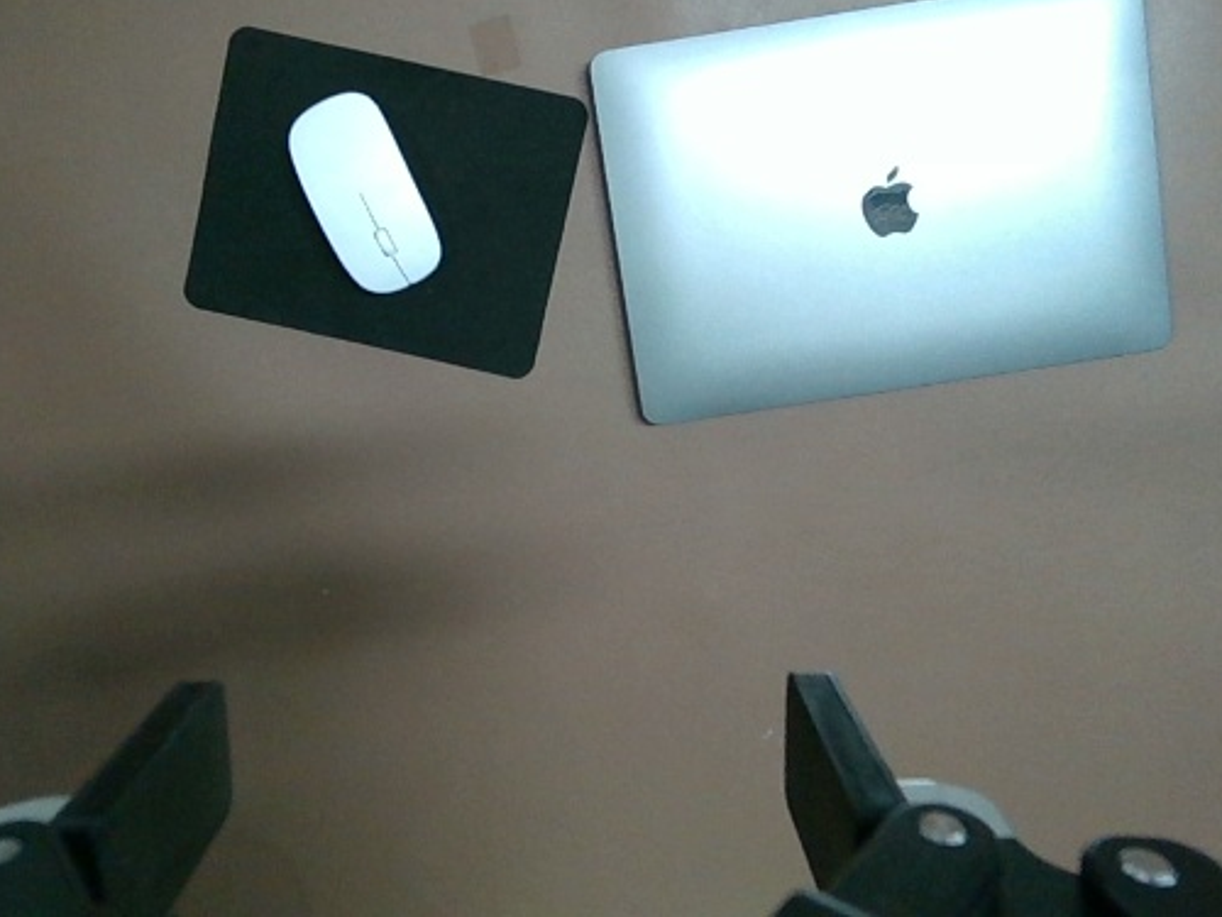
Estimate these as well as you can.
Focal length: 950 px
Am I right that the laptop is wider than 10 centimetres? yep
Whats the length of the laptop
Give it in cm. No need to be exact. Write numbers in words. thirty centimetres
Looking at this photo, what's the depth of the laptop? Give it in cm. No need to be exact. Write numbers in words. fifty-two centimetres
